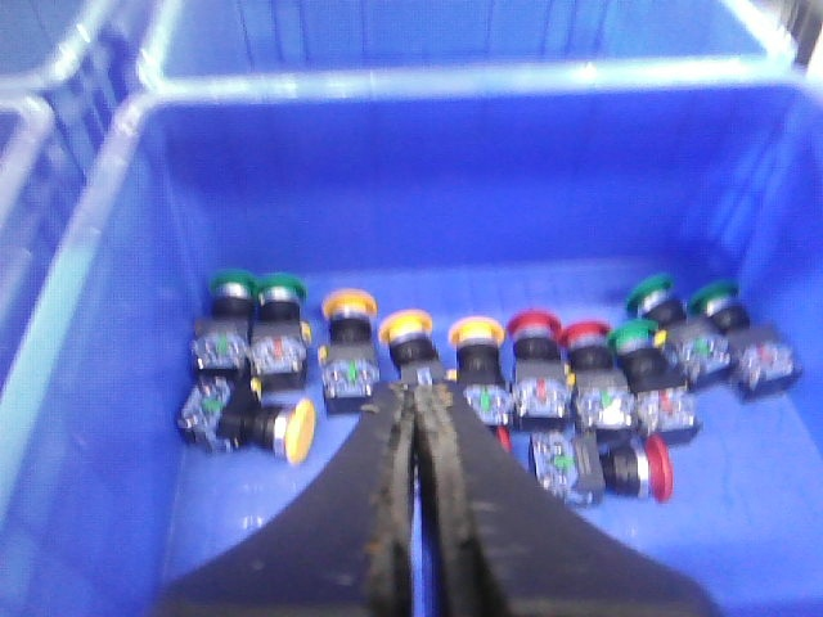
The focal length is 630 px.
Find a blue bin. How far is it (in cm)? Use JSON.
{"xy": [203, 39], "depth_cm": 49.6}
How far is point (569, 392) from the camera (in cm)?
40.1
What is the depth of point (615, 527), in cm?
36.6
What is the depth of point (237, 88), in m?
0.383
